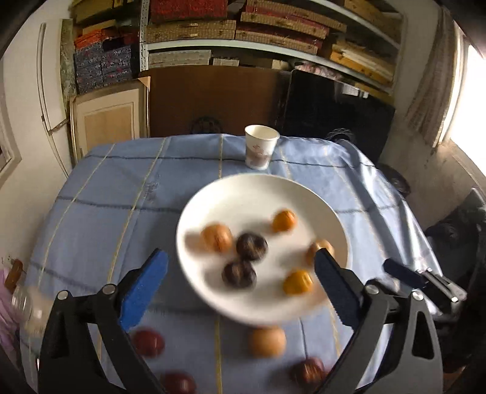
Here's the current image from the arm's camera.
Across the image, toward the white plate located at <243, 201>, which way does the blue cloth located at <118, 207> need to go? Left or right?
right
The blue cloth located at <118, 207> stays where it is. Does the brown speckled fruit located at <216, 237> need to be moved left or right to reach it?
left
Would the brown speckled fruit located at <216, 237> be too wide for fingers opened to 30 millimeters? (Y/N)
Y
